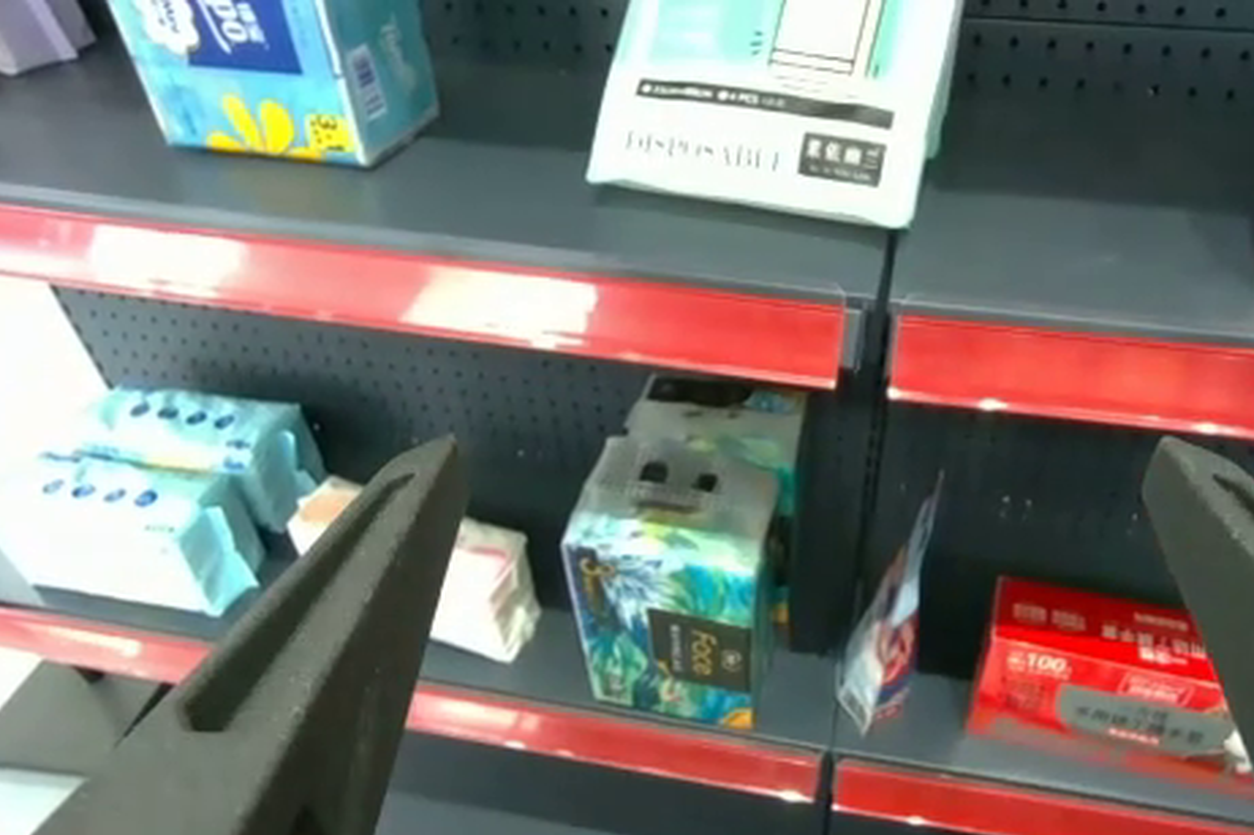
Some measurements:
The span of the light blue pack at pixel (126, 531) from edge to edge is 11.4 centimetres.
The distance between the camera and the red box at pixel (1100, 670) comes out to 63.3 centimetres.
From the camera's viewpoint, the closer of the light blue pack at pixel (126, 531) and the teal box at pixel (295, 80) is the teal box.
